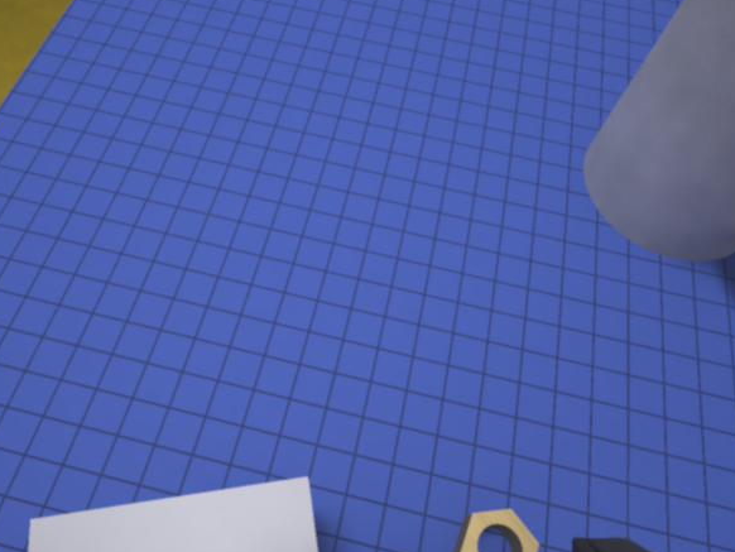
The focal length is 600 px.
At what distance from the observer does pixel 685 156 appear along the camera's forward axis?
0.194m

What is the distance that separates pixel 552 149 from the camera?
0.249 metres

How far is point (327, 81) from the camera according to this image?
0.255 meters

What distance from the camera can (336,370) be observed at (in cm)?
19.6

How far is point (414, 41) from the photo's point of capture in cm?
27.2

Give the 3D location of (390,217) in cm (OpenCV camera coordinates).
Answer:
(0.9, -2.2, 22.6)

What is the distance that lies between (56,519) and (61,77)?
192mm

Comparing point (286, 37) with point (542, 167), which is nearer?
point (542, 167)

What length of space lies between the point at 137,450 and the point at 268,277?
0.070 meters

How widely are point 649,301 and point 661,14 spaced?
16.0 cm

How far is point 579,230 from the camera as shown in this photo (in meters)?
0.232

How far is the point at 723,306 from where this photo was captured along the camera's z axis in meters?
0.222

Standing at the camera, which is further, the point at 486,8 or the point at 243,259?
the point at 486,8

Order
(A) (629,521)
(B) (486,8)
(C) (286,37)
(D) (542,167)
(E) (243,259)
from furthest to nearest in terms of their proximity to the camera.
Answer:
(B) (486,8) > (C) (286,37) > (D) (542,167) > (E) (243,259) > (A) (629,521)

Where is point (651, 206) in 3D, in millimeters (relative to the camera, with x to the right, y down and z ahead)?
(98, -24, 215)

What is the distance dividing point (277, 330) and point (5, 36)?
1.207 m

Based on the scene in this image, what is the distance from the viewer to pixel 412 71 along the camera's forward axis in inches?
10.35
